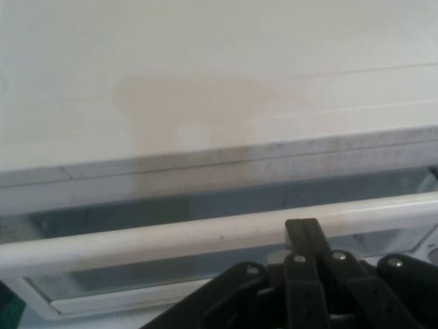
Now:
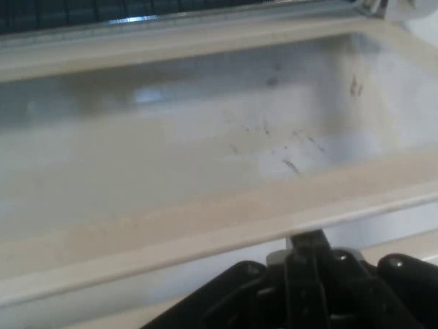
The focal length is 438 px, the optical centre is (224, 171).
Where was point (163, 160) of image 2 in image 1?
out of view
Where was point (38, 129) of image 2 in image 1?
out of view
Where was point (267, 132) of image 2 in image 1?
out of view
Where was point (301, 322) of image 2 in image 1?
on the gripper
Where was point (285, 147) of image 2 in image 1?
out of view
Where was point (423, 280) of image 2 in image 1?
on the gripper
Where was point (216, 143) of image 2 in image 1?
out of view
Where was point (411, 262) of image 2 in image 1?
on the gripper
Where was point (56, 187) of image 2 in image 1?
out of view
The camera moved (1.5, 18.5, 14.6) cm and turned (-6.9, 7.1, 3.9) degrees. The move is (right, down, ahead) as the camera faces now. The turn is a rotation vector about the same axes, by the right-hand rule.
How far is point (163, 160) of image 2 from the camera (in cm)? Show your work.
Match in image 1: out of view, so can't triangulate
Depth ~ 34.8 cm
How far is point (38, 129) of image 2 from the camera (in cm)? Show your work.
Match in image 1: out of view, so can't triangulate
Depth ~ 34.7 cm
